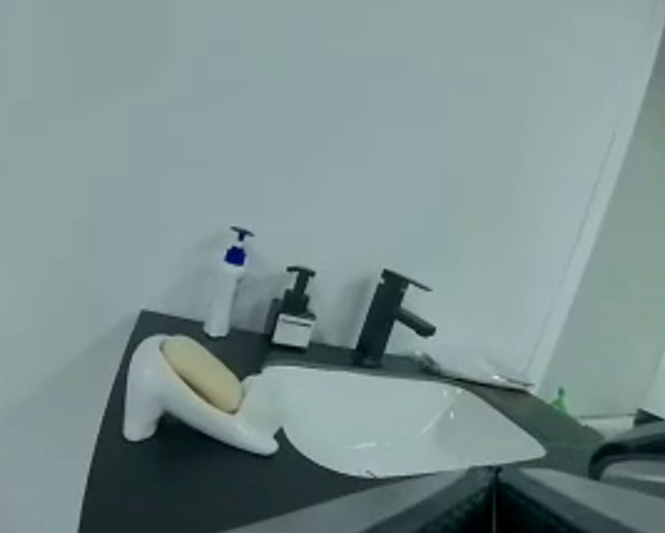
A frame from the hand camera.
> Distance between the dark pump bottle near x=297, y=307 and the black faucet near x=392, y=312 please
Straight line: 16.9 cm.
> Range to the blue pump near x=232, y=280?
The camera is 60.8 cm from the blue pump near x=232, y=280.
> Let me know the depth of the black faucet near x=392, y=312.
The depth is 69.3 cm.
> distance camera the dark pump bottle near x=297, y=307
It's 66.8 cm away.
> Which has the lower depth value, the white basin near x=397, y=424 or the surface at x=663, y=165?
Looks like the white basin near x=397, y=424.
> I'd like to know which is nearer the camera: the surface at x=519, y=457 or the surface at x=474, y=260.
The surface at x=519, y=457, it seems.
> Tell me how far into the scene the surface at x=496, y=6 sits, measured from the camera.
Maybe 68.0 cm.
